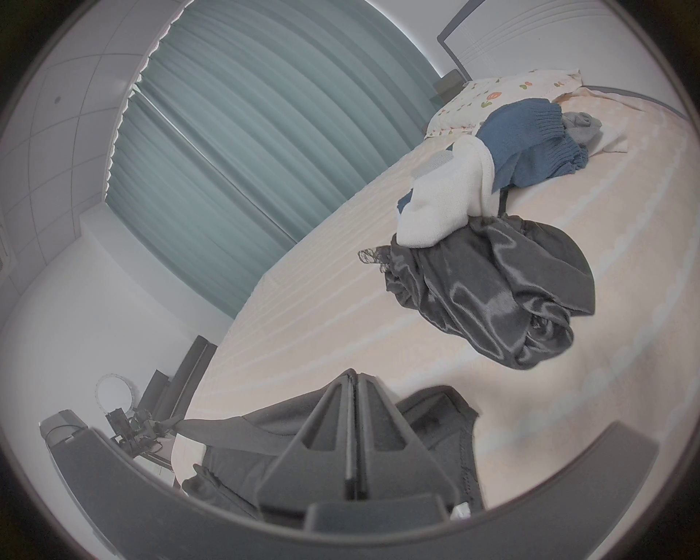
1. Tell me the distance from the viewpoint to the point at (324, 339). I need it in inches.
13.0 in.
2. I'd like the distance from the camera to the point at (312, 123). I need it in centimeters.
110.4 cm.
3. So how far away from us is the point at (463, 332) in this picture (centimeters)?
15.0 cm.
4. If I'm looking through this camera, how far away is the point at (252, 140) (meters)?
1.146 m.
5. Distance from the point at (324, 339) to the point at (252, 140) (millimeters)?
1592 mm.
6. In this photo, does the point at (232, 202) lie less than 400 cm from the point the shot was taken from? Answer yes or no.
Yes.
